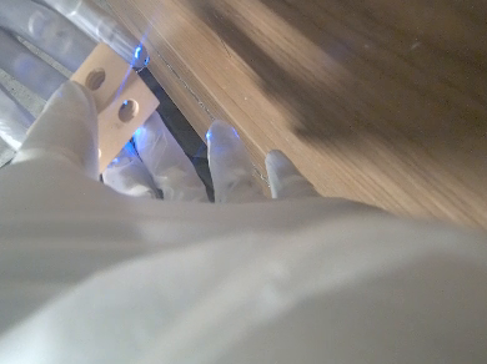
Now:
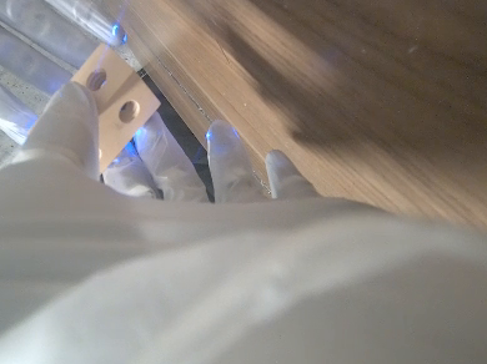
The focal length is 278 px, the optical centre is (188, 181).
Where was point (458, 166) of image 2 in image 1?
[458, 161]
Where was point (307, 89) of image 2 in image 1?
[309, 83]
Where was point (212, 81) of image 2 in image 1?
[213, 75]
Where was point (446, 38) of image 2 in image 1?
[449, 34]
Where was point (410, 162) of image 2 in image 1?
[410, 157]
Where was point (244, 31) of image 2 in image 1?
[246, 25]
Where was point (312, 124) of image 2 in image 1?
[314, 118]
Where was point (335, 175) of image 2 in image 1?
[335, 169]
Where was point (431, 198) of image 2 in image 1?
[430, 192]
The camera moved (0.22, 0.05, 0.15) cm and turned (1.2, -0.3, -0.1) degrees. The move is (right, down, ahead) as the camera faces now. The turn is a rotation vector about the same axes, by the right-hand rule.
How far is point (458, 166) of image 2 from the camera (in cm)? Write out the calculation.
Match in image 1: (458, 161)
Lens distortion: small
With the camera's turn undone = (458, 161) rotated by (-1.2, 0.3, 0.1) degrees = (461, 167)
Shift in x = 461 - 458 = 3 px, too small to triangulate
Depth by eye ≈ 9.6 cm
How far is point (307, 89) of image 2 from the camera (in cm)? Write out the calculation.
Match in image 1: (309, 83)
Lens distortion: small, but non-square pixels can throw off triangulation
Depth by eye ≈ 14.8 cm
